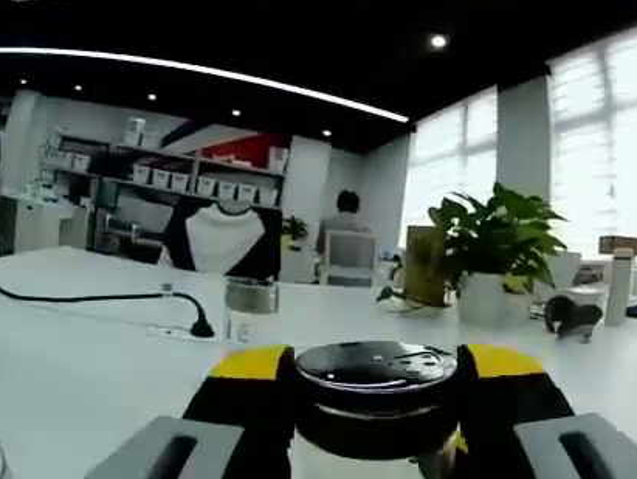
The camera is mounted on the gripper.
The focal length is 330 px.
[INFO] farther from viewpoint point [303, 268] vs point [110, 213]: Point [110, 213]
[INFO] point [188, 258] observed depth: 1.1 m
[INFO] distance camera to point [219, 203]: 1.2 m
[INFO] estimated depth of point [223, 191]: 4.8 m
